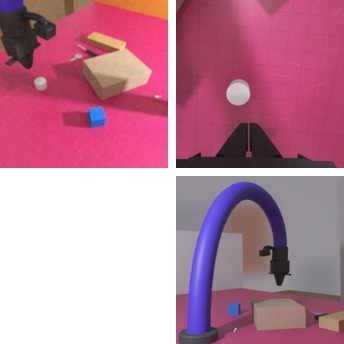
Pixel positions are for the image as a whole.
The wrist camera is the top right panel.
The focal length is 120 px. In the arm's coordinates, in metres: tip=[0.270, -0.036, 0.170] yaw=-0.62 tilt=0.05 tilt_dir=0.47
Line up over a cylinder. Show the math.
Cylinder: at (238, 92)
Spot straight below the gripper: (247, 97)
Offset right in the image ≈ -0.014 m
Offset up in the image ≈ 0.016 m
Image right, in the arm's axes = (cos(yaw), sin(yaw)) = (cos(-0.62), sin(-0.62)) = (0.814, -0.581)
Image up, in the arm's axes = (-sin(yaw), cos(yaw)) = (0.581, 0.814)
Move = offset right × image right + offset up × image up = -0.014 × (0.814, -0.581) + 0.016 × (0.581, 0.814) = (-0.002, 0.021) m
New position = tip + move = (0.270, -0.036) + (-0.002, 0.021) = (0.268, -0.015) m
Distance to move = √((-0.002)² + 0.021²) = 0.021 m
Lined up before moving (within 0.02 m)? 0.021 ≥ 0.02, so no
